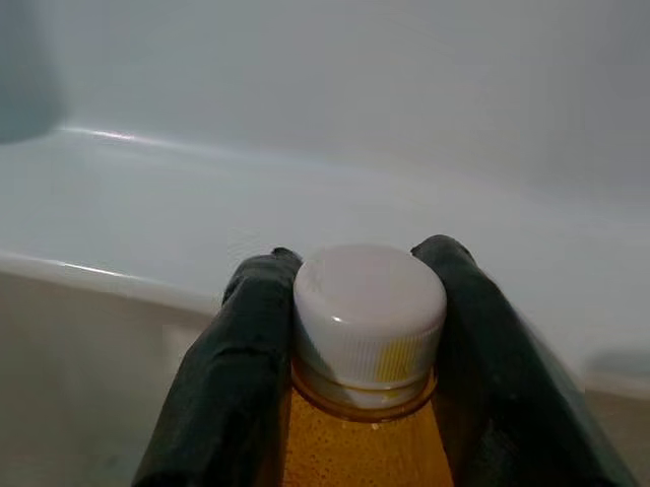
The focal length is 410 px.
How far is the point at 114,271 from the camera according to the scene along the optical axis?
0.11 metres

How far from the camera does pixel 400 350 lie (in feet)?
0.22

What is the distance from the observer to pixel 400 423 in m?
0.07

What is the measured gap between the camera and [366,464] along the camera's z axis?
76 millimetres

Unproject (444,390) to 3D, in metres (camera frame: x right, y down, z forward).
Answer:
(0.022, 0.027, 0.074)

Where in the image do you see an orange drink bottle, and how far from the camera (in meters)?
(361,446), 0.074 meters

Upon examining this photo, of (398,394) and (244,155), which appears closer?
(398,394)

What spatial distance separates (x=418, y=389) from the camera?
7.3 centimetres

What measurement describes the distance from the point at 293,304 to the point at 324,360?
0.01 meters

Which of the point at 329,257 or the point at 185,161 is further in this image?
the point at 185,161

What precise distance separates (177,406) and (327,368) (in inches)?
0.98

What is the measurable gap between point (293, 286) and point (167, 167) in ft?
0.35

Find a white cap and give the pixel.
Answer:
(368,309)

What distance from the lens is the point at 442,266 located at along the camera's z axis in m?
0.08

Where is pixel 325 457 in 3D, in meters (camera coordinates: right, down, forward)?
(0.000, 0.041, 0.076)

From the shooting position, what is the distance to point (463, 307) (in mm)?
71

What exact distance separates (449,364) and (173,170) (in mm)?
129

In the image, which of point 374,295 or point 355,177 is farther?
point 355,177

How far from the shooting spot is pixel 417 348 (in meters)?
0.07
